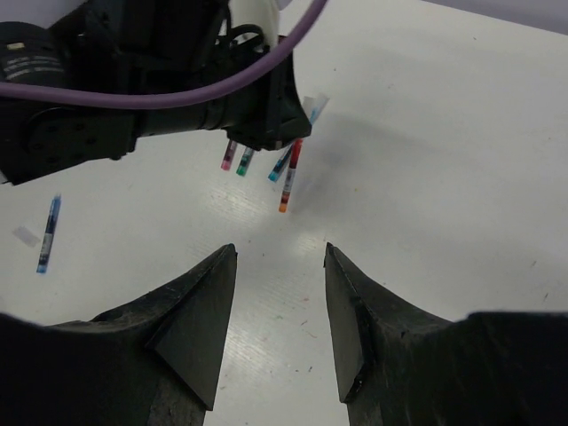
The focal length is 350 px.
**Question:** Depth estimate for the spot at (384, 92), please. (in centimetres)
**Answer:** 47.1 centimetres.

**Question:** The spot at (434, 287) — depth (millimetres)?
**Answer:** 400 millimetres from the camera.

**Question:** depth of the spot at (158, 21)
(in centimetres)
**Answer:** 19.2 centimetres or so.

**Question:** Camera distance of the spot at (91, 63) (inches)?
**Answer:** Depth: 8.2 inches.

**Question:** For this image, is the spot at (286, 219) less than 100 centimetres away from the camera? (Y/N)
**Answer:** Y

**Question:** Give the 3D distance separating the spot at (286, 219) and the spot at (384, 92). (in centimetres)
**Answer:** I'd say 21.8 centimetres.

